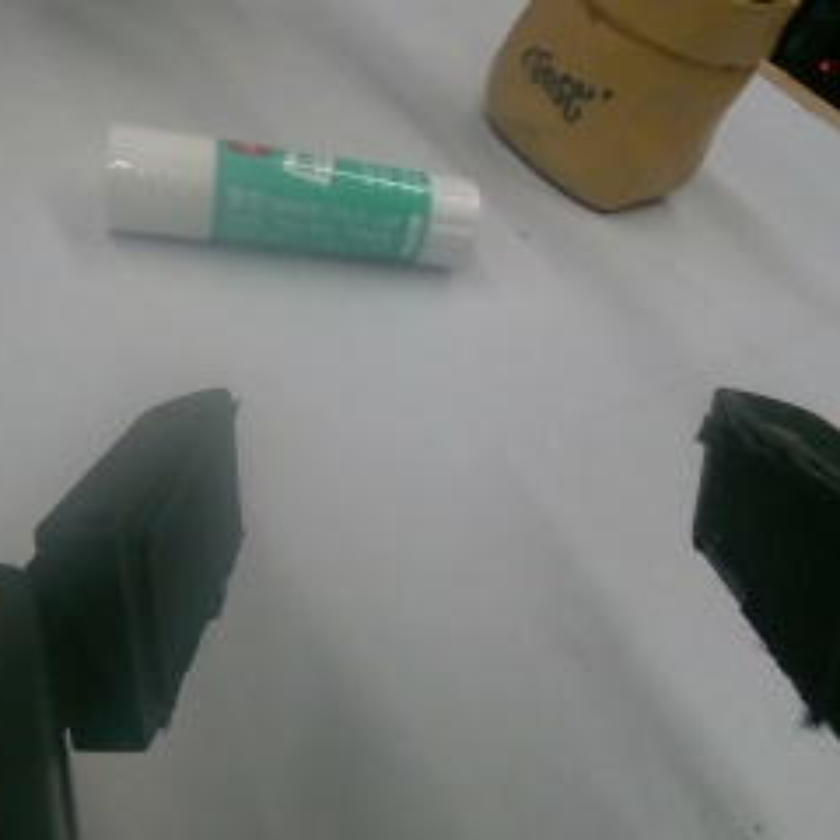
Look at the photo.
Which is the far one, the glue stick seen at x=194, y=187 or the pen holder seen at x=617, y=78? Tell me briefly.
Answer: The pen holder, I'd say.
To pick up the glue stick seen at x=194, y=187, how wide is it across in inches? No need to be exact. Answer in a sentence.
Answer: I'd put it at 1 in.
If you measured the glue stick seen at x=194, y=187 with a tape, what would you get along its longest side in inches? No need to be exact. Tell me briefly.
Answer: 4 in end to end.
